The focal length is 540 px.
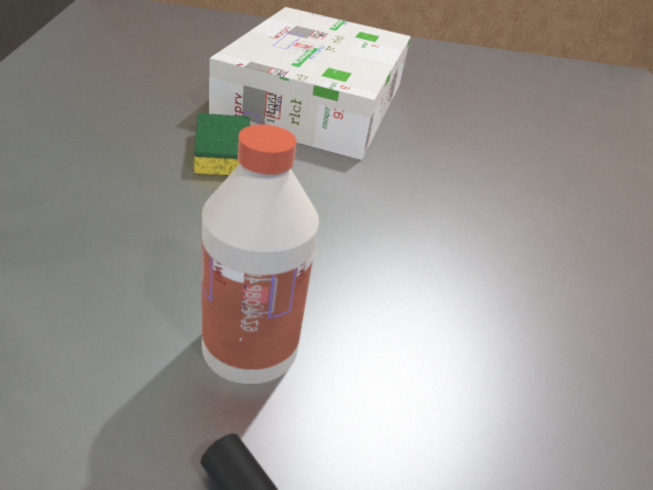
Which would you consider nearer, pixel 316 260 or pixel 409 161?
pixel 316 260

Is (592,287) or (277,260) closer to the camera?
(277,260)

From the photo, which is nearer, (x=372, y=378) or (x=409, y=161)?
(x=372, y=378)

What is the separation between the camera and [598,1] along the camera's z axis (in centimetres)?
98.0

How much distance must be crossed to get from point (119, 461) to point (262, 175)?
0.180 m

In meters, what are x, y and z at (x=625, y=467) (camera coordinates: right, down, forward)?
(0.192, 0.143, 0.347)

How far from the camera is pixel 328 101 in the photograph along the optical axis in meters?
0.583

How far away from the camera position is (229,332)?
32.7cm

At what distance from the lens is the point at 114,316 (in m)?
0.383

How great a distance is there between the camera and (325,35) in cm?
71.0

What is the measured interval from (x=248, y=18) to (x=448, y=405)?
0.809m

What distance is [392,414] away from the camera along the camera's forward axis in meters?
0.352

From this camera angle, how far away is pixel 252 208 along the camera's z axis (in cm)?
28.3

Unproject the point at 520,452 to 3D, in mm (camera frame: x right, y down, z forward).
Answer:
(124, 132, 344)

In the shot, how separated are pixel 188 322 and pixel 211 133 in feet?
0.792

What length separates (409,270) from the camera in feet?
1.547

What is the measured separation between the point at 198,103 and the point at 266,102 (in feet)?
0.366
